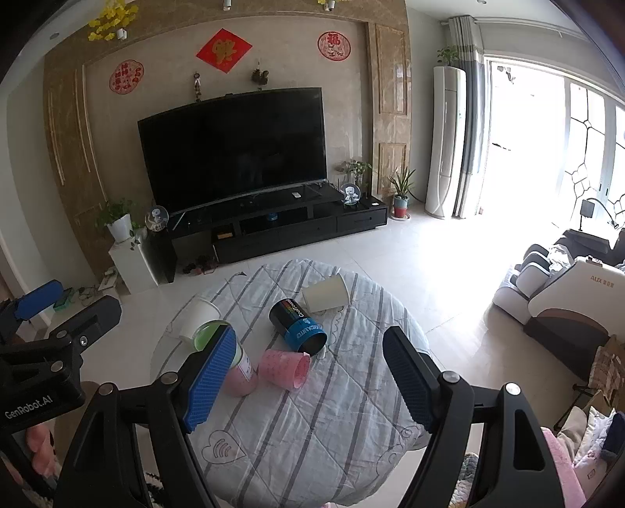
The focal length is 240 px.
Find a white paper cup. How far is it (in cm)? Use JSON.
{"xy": [328, 293], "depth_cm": 48.5}
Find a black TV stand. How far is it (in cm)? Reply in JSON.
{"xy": [239, 228], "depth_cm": 177.6}
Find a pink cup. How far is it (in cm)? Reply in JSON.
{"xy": [285, 369], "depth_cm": 35.2}
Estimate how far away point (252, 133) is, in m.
1.580
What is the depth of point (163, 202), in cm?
160.4
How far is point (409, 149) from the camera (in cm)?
218.0
